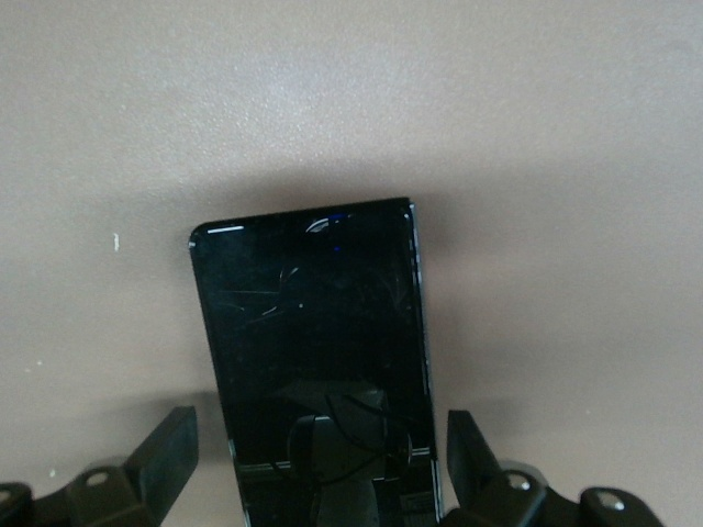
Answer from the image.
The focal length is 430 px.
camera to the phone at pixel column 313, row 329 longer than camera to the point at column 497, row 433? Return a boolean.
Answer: false
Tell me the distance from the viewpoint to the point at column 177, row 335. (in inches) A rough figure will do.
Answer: 6
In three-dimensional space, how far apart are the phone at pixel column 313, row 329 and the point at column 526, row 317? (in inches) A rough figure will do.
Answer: 3
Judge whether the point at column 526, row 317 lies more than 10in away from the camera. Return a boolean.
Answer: false
